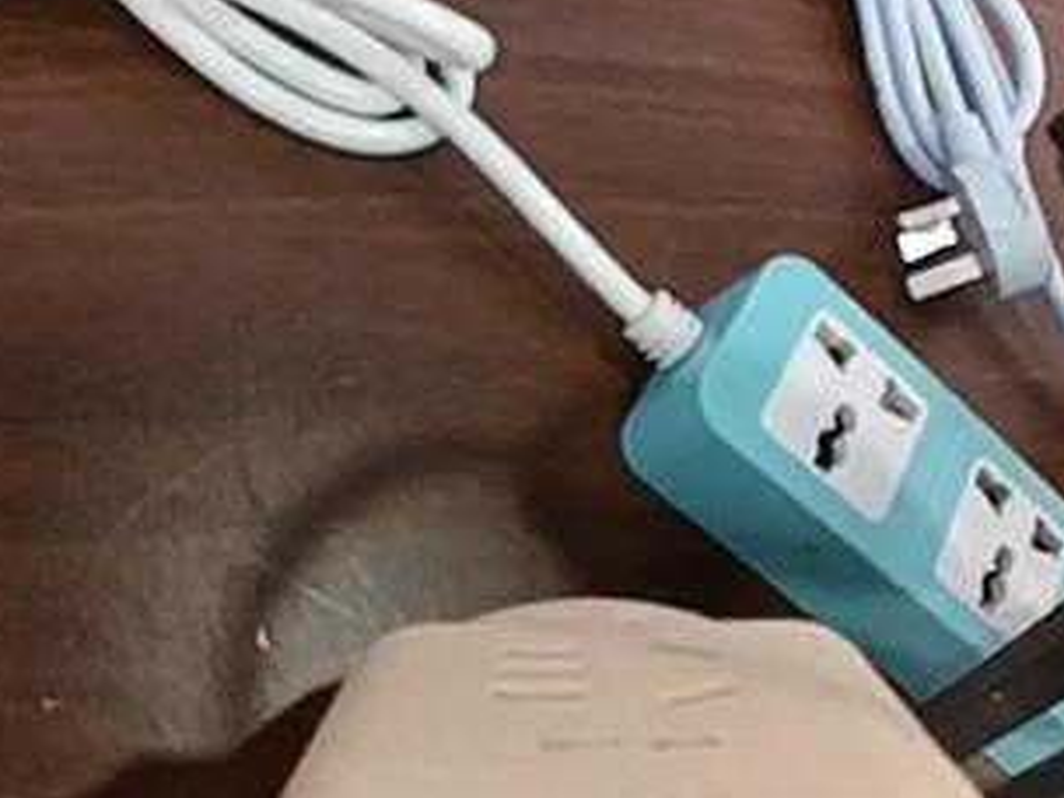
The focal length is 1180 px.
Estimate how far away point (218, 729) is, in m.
0.189
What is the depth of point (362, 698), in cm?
10.1
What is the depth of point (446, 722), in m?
0.094
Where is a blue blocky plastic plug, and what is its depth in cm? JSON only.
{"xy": [796, 435], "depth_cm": 22.6}
